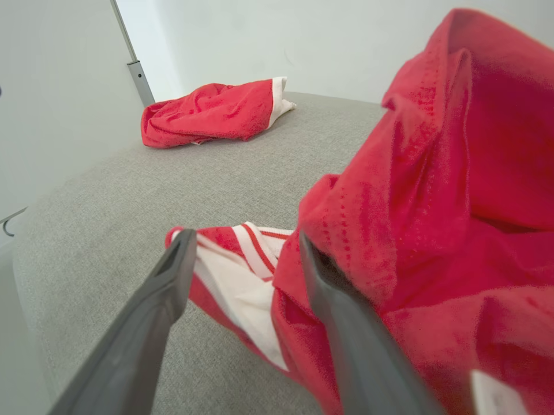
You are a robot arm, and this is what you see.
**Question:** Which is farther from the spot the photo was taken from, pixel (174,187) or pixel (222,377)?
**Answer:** Pixel (174,187).

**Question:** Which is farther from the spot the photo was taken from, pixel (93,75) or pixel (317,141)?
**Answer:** Pixel (93,75).

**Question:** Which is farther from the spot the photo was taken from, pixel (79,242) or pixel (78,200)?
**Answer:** Pixel (78,200).

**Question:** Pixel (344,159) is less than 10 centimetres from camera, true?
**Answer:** No

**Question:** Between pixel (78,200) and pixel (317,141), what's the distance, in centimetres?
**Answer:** Around 31.1 centimetres, point to point.

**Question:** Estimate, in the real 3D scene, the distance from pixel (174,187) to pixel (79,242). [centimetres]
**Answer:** Close to 11.4 centimetres.

